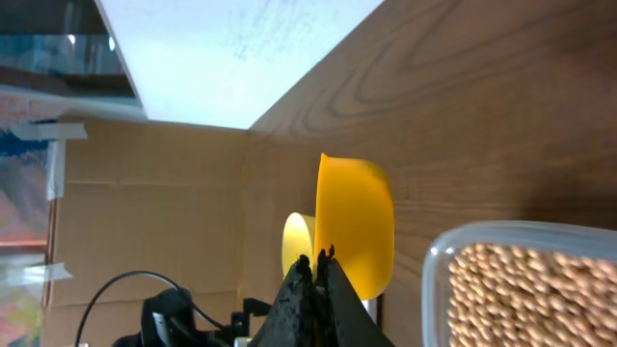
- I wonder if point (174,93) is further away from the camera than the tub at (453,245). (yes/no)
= Yes.
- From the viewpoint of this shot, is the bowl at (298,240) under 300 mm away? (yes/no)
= No.
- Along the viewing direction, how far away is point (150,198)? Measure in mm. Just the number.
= 1068
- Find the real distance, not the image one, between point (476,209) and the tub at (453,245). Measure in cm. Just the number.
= 7.7
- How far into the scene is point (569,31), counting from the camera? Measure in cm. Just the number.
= 21.0
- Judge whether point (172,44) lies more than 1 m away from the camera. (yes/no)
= No.
